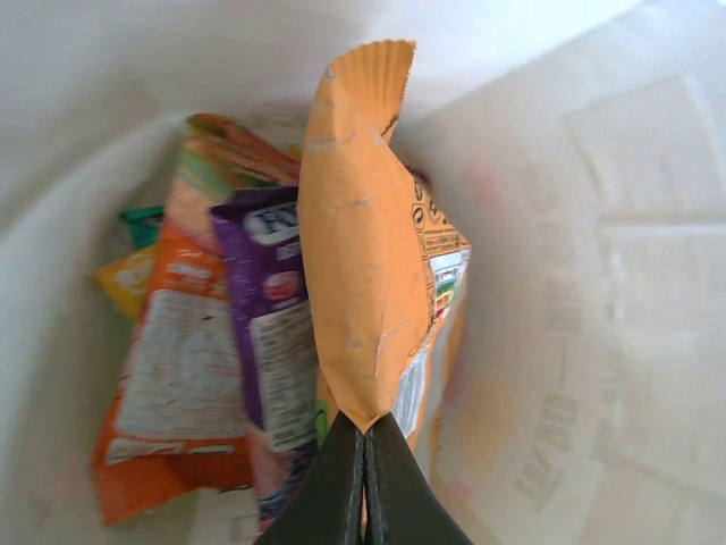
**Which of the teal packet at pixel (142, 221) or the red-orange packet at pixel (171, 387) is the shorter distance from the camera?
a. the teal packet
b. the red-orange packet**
b

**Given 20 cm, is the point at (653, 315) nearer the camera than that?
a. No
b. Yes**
b

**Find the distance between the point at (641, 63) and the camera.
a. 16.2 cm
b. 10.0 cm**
b

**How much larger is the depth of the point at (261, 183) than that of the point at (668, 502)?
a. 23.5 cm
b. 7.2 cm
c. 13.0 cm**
b

